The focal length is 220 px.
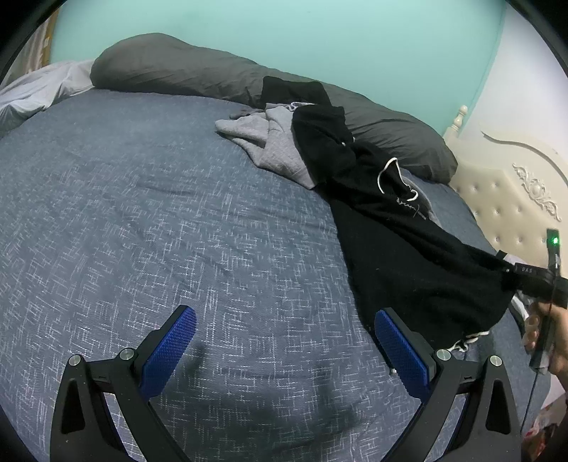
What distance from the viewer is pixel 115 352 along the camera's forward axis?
11.4 cm

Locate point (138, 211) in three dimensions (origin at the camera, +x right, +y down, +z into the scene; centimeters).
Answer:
(-17.0, -3.6, 21.2)

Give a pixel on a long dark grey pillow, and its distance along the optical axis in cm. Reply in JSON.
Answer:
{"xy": [185, 71], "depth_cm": 52.5}

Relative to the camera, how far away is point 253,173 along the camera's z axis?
359 millimetres

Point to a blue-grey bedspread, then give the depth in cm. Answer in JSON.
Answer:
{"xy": [149, 220], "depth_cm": 21.0}

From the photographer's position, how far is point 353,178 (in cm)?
37.8

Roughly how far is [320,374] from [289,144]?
376mm

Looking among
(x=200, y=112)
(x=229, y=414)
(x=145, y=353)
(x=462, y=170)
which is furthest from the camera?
(x=462, y=170)

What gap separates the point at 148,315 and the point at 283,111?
50.3 centimetres

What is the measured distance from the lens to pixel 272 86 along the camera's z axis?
0.62 meters

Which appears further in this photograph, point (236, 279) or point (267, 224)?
point (267, 224)

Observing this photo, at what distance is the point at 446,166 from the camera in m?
0.85

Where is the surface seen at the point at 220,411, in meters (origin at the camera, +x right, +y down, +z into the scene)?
(-0.049, 0.128, 0.124)

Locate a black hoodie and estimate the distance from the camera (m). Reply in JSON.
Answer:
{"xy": [398, 242], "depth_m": 0.315}

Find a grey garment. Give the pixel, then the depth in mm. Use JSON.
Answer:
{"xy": [270, 146], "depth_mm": 378}

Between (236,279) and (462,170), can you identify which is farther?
(462,170)

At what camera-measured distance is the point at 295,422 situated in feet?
0.45

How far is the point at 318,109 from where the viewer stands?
0.45 meters

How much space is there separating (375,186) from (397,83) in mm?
961

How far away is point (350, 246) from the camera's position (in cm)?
29.3

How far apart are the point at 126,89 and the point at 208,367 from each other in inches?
35.93
